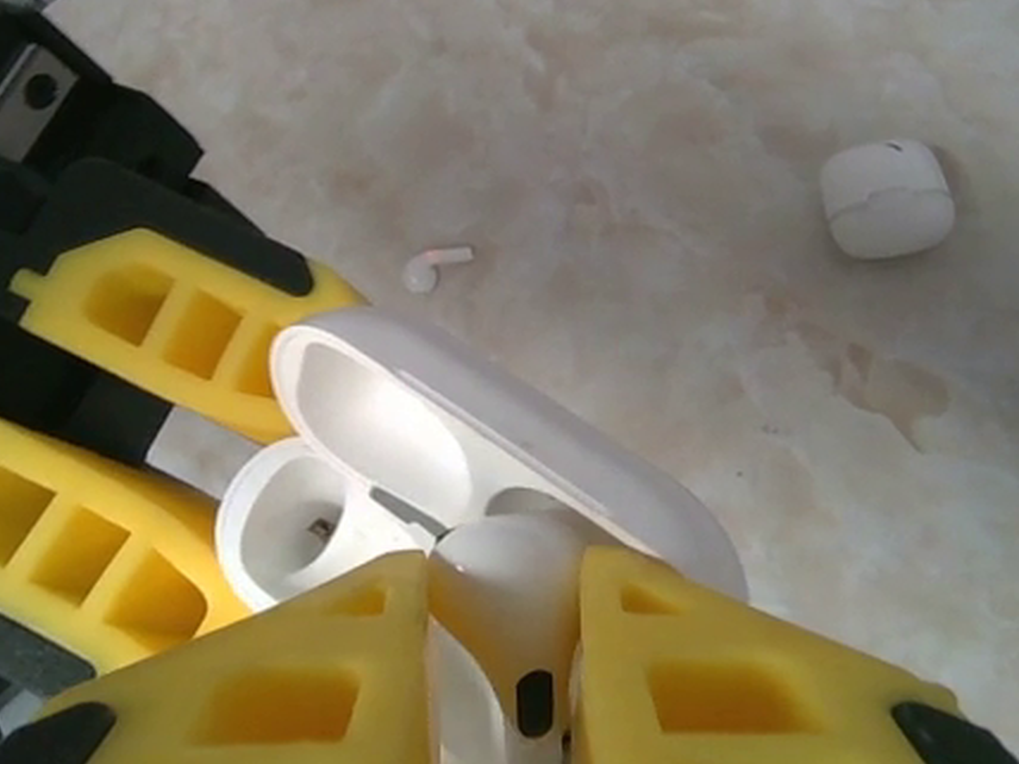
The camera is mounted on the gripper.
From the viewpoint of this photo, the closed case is 13.8 inches away.
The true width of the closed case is 1.8 inches.
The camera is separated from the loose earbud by 16.5 inches.
